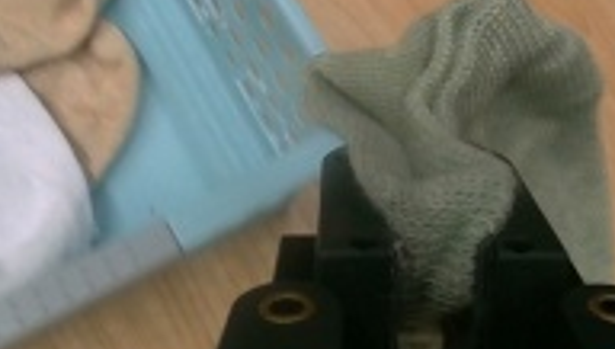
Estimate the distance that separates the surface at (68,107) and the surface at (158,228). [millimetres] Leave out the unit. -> 108
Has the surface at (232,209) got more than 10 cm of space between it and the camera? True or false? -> true
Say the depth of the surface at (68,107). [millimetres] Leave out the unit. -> 270
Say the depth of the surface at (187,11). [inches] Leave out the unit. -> 11.8
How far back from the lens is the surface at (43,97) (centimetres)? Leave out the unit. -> 26.8
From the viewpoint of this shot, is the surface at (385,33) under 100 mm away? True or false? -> false
